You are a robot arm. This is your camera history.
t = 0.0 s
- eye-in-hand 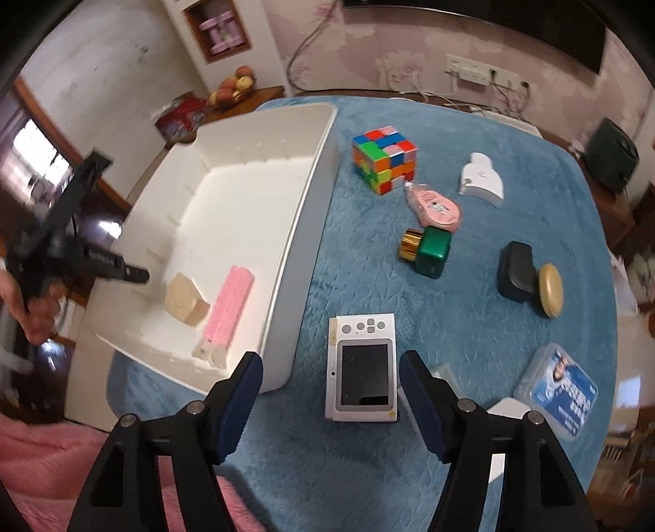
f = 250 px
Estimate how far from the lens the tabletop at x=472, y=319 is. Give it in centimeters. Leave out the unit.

20.6

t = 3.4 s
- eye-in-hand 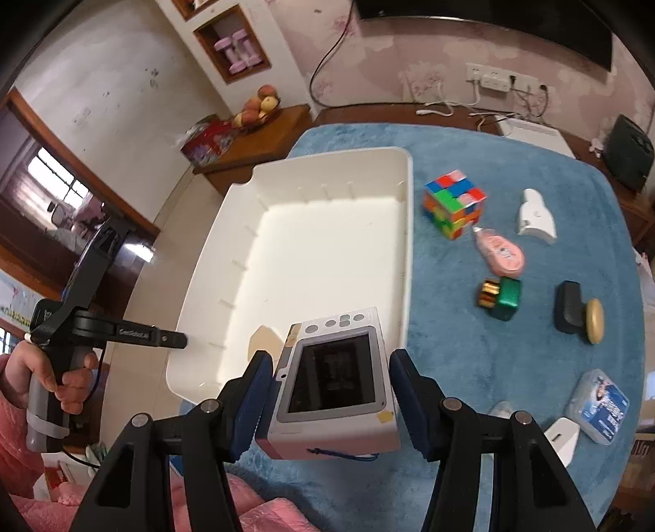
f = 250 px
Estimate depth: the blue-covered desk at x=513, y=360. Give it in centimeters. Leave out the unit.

20.3

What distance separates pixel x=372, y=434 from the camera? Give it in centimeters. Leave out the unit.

7.4

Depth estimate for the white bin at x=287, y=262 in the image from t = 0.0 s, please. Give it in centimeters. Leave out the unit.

17.4

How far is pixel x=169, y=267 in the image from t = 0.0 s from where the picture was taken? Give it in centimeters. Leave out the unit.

30.5

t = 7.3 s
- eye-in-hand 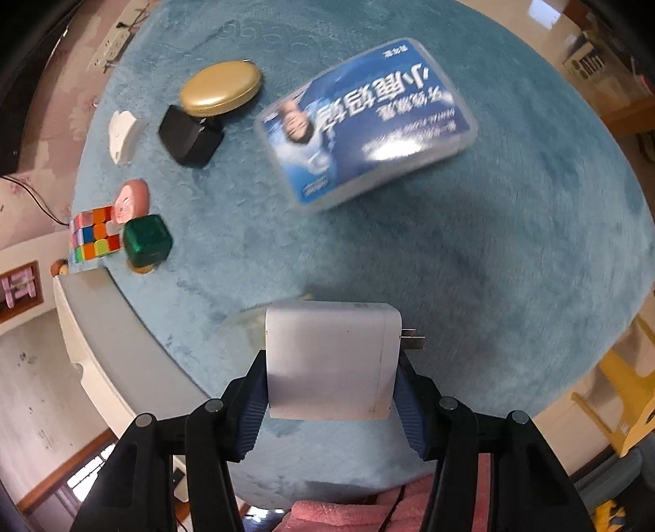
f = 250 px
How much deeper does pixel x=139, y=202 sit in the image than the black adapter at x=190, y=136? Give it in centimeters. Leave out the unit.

4.4

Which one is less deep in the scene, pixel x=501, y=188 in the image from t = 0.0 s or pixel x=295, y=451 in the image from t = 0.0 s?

pixel x=295, y=451 in the image from t = 0.0 s

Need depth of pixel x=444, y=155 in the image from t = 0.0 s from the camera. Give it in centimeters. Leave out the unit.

30.6

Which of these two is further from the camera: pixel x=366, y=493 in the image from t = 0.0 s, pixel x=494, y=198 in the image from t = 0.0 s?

pixel x=494, y=198 in the image from t = 0.0 s

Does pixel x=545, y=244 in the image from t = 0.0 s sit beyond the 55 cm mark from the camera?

No.

